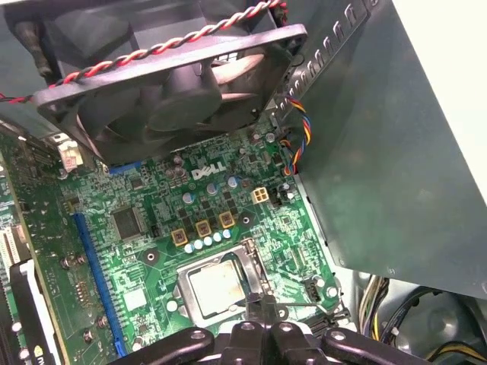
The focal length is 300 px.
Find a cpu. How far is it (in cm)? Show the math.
Position in the image: (217, 287)
Opposite edges: (209, 266), (226, 310)
Apparent size = √((226 - 209)² + (310 - 266)²) = 47 px
Physical size ≈ 3.4 cm
Distance = focal length × physical size / apparent size = 300 × 3.4 / 47 = 21.7 cm
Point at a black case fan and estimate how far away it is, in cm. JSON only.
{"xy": [163, 84], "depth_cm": 12.1}
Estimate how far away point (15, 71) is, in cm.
10.8
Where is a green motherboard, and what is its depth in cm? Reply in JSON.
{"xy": [152, 252], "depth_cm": 21.9}
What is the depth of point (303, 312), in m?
0.230
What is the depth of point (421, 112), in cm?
11.9
